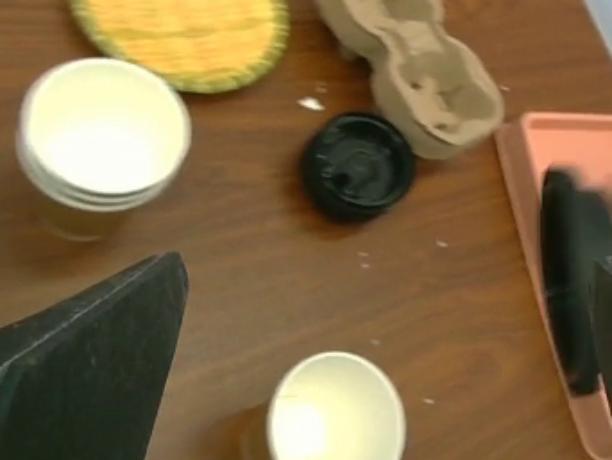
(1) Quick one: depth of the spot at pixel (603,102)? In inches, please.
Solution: 31.6
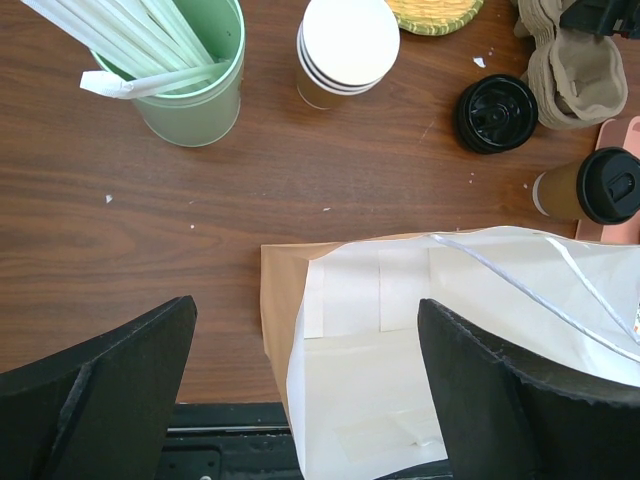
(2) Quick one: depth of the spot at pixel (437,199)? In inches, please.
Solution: 19.3
